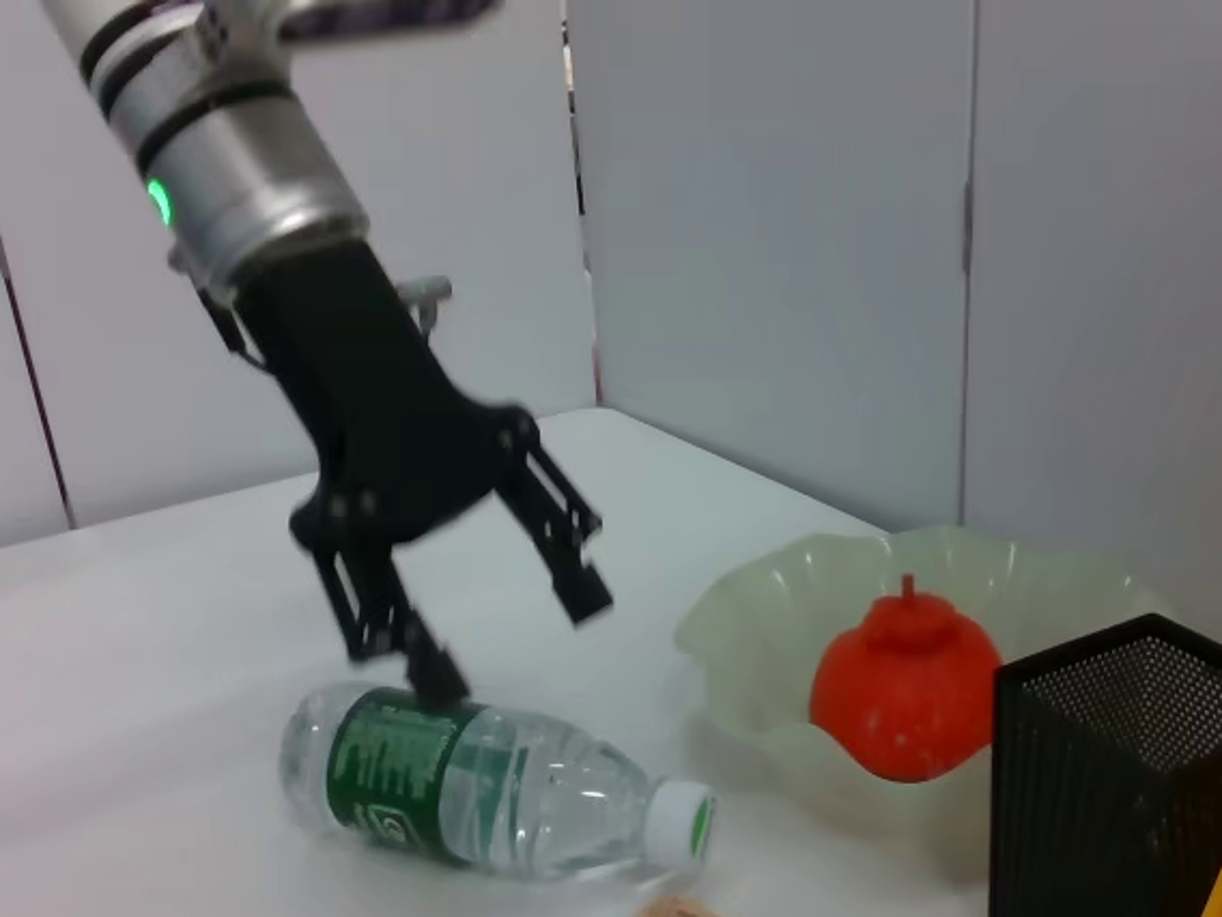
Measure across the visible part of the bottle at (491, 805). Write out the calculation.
Real size: about 6.3 cm
Edges: (479, 873), (510, 708)
Size in pixels = sqrt((510 - 479)^2 + (873 - 708)^2) = 168 px
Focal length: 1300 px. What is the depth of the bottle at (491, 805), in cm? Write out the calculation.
Depth = focal length * real size / size in pixels = 1300 * 6.3 / 168 = 48.8 cm
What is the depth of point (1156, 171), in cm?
59.6
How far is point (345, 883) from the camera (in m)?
0.512
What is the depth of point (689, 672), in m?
0.653
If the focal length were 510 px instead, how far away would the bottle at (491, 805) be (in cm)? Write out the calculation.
Depth = focal length * real size / size in pixels = 510 * 6.3 / 168 = 19.1 cm
